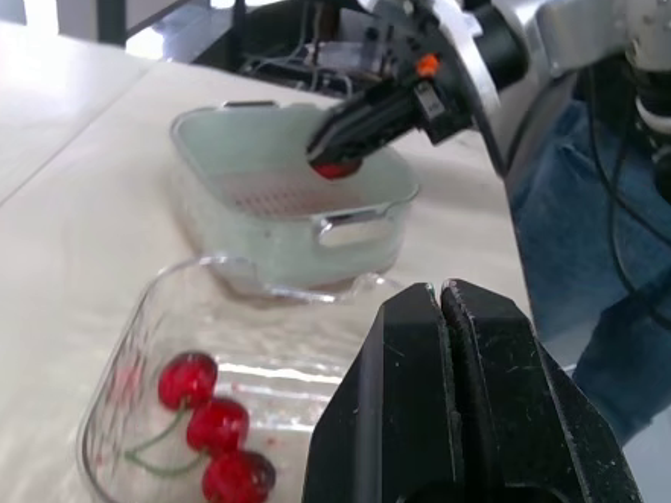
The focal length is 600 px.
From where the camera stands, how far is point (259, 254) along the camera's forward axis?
376 mm

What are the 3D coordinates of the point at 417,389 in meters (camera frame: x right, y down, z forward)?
(0.009, 0.015, 0.065)

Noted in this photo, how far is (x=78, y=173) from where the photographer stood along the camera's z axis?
0.484m

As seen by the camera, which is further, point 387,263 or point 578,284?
point 578,284

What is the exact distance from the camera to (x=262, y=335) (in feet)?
1.184

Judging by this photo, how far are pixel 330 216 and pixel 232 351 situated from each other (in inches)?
3.84

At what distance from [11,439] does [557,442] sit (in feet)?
0.982

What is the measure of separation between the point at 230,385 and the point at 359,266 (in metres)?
0.119

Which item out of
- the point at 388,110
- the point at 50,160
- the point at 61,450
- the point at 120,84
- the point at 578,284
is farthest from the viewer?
the point at 578,284

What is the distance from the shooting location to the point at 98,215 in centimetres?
44.5

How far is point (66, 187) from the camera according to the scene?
0.468 m

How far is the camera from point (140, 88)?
0.627 m

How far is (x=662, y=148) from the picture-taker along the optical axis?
0.381 metres

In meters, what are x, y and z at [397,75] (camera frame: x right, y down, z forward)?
(0.038, -0.105, 0.357)

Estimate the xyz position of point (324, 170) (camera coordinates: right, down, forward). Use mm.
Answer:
(-6, -54, 406)

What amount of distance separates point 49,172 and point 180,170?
0.149 m

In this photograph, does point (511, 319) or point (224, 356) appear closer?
point (511, 319)

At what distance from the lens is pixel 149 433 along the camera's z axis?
0.299 meters

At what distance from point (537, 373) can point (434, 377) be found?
0.012 m

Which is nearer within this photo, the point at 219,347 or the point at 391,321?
the point at 391,321

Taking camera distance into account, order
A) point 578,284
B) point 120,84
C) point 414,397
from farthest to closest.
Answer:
point 578,284
point 120,84
point 414,397

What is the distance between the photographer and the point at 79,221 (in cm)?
43.6

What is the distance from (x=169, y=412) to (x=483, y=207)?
1.132 feet
